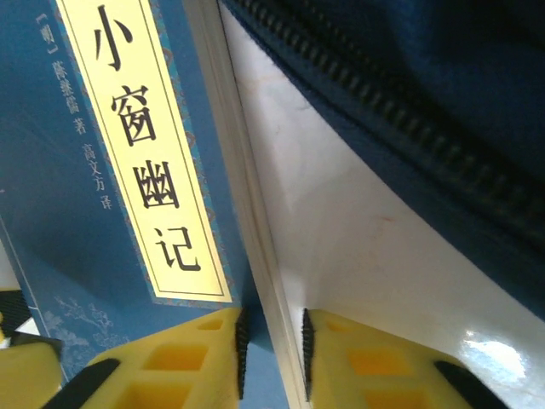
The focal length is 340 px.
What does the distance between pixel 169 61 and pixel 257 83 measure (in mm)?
22

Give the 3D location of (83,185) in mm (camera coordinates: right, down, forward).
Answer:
(-61, -6, 108)

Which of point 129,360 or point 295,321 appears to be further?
point 295,321

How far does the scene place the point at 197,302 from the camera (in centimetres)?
10.1

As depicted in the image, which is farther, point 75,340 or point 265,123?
point 75,340

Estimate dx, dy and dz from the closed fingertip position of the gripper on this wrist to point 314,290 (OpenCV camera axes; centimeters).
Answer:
(1.1, -0.9, 0.1)

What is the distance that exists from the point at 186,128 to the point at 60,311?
10.8 centimetres

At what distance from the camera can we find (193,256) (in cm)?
9.6

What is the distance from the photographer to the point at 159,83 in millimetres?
83

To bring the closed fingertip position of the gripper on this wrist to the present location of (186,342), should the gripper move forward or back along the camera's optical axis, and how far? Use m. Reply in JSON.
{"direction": "back", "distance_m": 0.022}

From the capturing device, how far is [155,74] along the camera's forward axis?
8.3 centimetres

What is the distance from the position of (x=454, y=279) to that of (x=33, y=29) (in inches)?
5.19

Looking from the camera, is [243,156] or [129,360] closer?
[129,360]

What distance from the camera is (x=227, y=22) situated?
80 mm

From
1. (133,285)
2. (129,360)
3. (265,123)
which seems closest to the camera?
(129,360)

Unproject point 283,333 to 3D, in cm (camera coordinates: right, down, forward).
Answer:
(0.4, 3.8, 9.8)

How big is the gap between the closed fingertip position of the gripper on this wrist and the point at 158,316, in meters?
0.04

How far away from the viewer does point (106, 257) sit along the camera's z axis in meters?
0.11

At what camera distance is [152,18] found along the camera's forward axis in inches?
3.08

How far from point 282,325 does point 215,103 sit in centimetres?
6.4

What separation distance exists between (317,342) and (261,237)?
0.03m

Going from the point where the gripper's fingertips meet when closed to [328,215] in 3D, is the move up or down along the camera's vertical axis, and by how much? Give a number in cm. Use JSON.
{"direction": "up", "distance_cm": 3.1}

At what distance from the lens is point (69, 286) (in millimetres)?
130

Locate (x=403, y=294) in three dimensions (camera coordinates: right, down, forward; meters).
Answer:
(0.033, 0.023, 0.084)

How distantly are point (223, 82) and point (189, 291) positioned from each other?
61 millimetres

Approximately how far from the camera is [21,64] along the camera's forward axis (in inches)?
4.05

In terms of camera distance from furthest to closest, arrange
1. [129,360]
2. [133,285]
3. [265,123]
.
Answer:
[133,285] > [265,123] > [129,360]
